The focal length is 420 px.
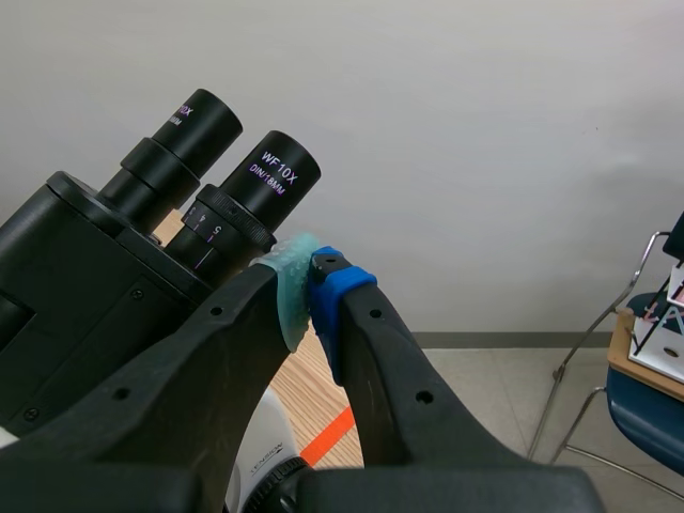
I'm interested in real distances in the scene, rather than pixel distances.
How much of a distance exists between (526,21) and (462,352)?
1.06 metres

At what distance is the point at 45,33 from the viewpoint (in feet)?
2.69

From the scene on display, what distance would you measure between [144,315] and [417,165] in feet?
3.20

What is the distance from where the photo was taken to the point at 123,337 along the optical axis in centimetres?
14.1

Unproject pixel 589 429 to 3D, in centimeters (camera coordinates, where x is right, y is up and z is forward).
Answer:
(75.0, -54.6, 128.8)

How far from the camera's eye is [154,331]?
14.3 cm

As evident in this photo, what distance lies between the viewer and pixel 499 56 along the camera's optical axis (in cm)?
89.8

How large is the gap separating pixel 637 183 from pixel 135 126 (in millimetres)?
1279

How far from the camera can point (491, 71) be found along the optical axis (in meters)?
0.92

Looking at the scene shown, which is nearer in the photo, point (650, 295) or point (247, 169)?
point (247, 169)

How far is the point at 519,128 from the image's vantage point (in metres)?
1.00

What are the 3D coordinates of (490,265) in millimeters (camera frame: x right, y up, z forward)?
(434, -35, 1285)

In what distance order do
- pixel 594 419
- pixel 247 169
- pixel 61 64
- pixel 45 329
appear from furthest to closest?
pixel 594 419, pixel 61 64, pixel 247 169, pixel 45 329

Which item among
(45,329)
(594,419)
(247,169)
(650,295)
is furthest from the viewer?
(594,419)

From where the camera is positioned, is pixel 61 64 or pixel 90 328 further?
pixel 61 64

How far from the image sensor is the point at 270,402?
0.27m

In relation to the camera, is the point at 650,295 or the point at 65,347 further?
the point at 650,295

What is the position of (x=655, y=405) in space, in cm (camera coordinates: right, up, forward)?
(64.4, -31.8, 86.5)

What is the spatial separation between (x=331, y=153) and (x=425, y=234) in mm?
368

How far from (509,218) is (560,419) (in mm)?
673

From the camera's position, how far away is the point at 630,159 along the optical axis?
1.07m

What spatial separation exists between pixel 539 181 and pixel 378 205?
16.85 inches

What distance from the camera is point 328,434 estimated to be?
451mm
